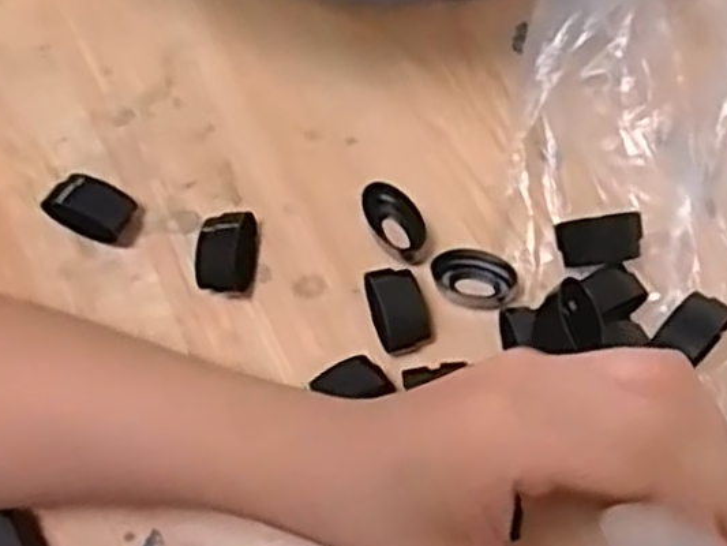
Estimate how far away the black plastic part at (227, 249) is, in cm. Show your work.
Edges: (230, 211), (230, 298)
Actual size ≈ 3.5 cm
Apparent size = 298 - 211 = 87 px
Focal length ≈ 930 px
Distance = focal length · actual size / apparent size = 930 · 3.5 / 87 = 37.4 cm
